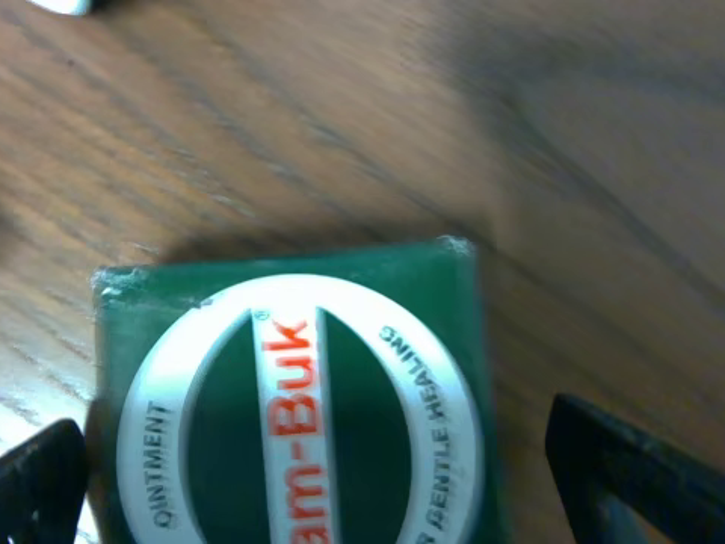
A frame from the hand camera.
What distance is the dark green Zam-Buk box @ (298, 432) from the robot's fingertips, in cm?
Approximately 1.7cm.
